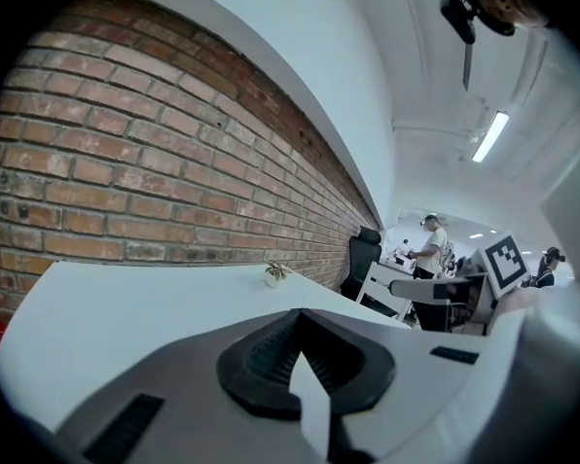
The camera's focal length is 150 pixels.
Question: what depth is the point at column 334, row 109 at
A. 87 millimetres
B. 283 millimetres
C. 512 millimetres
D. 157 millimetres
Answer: C. 512 millimetres

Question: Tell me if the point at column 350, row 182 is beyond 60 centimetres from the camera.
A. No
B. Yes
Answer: B. Yes

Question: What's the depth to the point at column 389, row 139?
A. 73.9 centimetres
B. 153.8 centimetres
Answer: B. 153.8 centimetres

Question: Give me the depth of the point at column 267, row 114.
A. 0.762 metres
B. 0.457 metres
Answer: B. 0.457 metres

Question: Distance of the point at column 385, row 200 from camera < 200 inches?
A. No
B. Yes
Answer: B. Yes

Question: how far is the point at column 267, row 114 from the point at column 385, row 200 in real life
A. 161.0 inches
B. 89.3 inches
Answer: B. 89.3 inches

